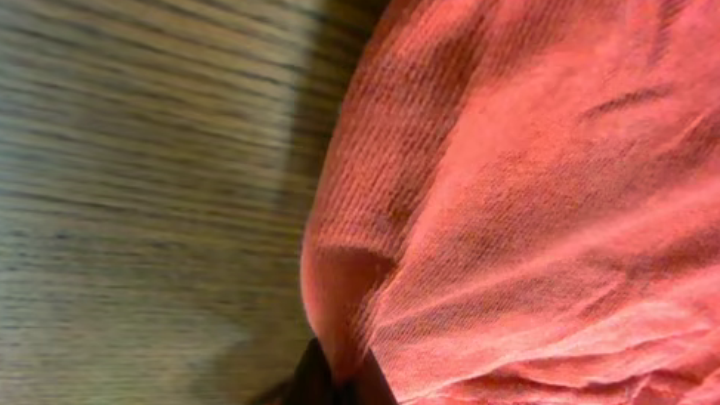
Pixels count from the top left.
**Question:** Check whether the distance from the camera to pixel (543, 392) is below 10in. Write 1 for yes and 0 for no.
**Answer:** 1

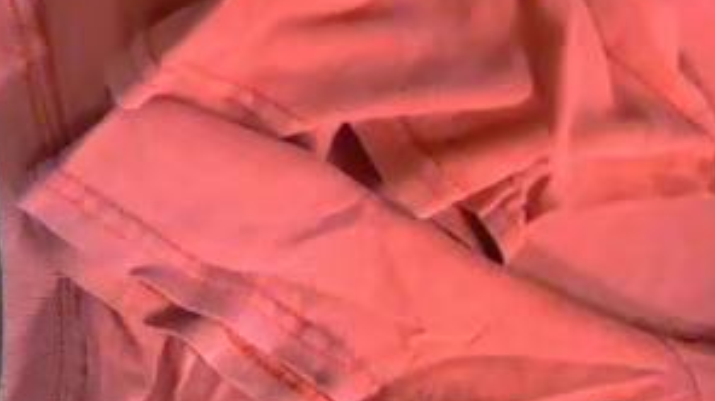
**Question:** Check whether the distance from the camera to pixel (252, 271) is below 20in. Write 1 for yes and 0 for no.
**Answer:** 1

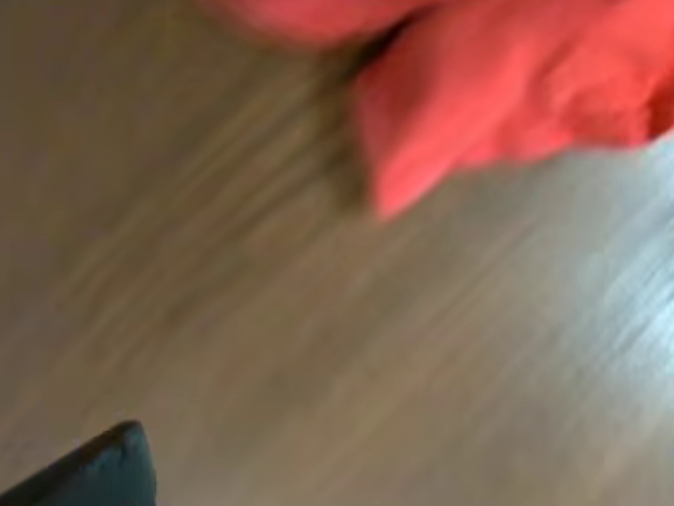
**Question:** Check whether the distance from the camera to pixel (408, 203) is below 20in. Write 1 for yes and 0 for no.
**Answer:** 1

